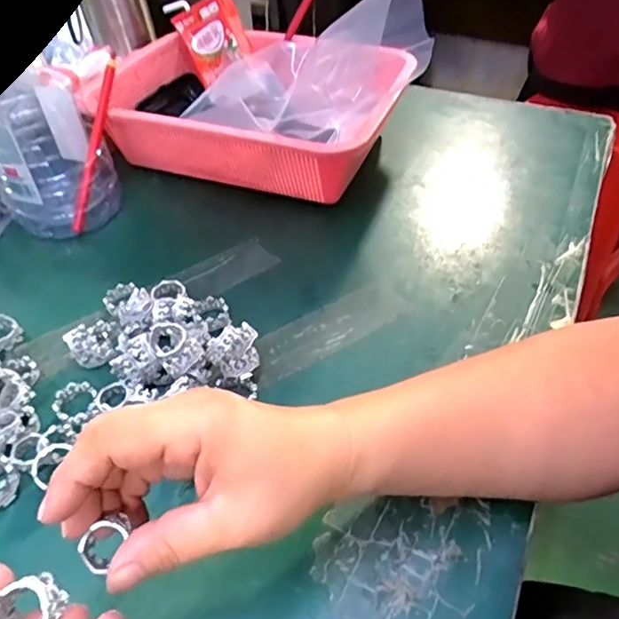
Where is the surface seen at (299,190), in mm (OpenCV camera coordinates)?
(-9, -111, 490)

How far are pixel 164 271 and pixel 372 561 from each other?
281 millimetres

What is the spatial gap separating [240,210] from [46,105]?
0.196 meters

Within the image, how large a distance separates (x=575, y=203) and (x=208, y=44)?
41.3 centimetres

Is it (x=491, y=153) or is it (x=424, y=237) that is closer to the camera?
(x=424, y=237)

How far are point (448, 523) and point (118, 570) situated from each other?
17.2 cm

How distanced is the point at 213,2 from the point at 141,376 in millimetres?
410

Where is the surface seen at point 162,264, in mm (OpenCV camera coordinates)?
(-126, -39, 456)

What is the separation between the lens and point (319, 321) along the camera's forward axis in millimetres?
402

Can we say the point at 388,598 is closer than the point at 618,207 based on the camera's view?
Yes

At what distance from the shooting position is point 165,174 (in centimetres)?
54.5

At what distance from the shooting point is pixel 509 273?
0.426 metres

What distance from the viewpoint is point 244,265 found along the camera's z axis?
45.0cm

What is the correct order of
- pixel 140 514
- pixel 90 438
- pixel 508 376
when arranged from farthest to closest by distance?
pixel 508 376 → pixel 140 514 → pixel 90 438

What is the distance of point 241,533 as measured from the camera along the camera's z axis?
217 mm

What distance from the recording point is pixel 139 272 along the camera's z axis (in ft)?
1.499

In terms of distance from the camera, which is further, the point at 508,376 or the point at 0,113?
the point at 0,113

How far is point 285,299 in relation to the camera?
42.2 cm

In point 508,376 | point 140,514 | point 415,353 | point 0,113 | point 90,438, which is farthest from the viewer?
point 0,113

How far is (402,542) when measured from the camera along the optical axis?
0.951 ft

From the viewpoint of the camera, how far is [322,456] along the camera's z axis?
0.234 metres

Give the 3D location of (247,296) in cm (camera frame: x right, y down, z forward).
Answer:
(-4.9, -1.1, 42.4)

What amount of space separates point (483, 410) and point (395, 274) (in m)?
0.185
